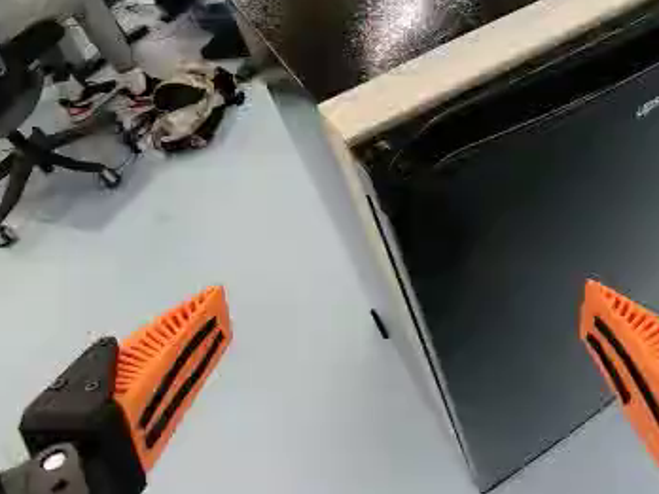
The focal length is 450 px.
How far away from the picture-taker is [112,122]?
2181 mm

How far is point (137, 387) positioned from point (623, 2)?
0.346 meters

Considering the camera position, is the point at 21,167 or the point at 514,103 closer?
the point at 514,103

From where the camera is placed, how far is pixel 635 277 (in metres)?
0.483

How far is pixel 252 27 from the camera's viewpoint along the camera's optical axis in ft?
1.339

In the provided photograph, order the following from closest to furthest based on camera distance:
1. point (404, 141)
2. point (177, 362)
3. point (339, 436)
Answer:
point (177, 362) < point (404, 141) < point (339, 436)

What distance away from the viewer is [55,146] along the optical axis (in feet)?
6.774

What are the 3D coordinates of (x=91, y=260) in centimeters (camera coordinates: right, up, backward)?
(-76.3, -3.5, -164.0)

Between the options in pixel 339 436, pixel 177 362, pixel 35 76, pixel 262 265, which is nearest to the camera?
pixel 177 362

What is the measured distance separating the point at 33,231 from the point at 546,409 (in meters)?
1.875

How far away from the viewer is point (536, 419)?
65.8cm

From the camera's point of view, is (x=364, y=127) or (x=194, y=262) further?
(x=194, y=262)

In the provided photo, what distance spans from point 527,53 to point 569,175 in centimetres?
9.5

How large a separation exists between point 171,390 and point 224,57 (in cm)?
255.3

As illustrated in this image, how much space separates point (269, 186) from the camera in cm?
159.0

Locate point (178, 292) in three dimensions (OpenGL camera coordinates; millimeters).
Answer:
(-419, -124, -1403)

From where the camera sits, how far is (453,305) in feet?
1.173

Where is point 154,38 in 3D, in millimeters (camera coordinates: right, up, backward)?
(-1103, 1333, -2969)

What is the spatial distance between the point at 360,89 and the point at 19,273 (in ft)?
5.833

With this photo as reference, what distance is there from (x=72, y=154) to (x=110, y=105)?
0.298m

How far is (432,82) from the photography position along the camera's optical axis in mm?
269

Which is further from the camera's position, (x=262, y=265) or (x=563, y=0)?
(x=262, y=265)

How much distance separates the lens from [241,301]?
1298mm
